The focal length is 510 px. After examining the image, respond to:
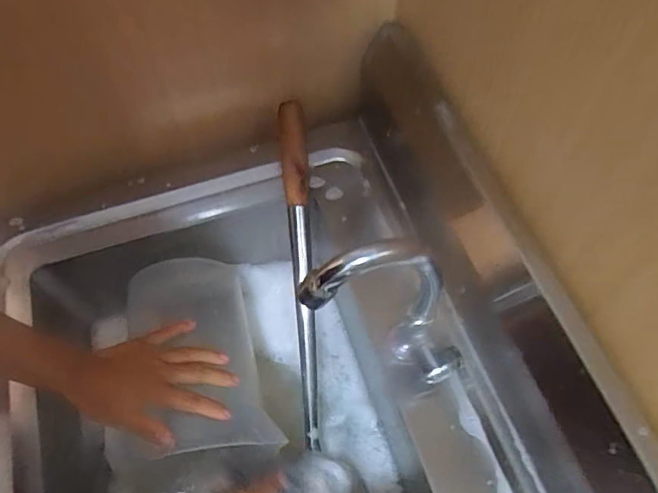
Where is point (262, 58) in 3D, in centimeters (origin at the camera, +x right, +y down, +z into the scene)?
(-6.6, -18.4, 51.4)

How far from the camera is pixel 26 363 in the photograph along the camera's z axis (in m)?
0.423

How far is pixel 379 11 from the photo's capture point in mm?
668

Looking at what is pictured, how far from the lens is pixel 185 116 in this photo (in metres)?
0.541

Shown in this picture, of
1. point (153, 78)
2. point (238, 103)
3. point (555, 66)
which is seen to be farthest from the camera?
point (238, 103)

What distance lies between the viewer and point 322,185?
1.849 ft

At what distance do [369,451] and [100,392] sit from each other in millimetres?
301

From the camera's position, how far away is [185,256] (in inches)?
23.02

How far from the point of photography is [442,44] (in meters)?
0.701

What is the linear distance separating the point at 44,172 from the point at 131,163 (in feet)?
0.286

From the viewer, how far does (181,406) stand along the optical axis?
18.63 inches

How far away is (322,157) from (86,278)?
0.977ft

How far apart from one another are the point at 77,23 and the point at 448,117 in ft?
1.075

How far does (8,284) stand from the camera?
50.6 cm

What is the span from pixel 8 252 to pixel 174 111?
222 mm

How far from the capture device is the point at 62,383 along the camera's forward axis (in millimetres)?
436

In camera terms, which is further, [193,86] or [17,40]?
[193,86]

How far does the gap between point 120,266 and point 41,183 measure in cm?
11.7

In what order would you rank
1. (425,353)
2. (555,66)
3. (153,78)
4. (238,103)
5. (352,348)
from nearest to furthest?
(555,66)
(425,353)
(153,78)
(238,103)
(352,348)

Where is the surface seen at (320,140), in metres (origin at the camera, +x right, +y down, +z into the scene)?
(-0.011, -0.123, 0.609)

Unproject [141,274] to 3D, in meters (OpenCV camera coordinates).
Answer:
(-0.220, 0.033, 0.587)

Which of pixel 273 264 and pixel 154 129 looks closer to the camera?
pixel 154 129

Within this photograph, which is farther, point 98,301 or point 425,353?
point 98,301
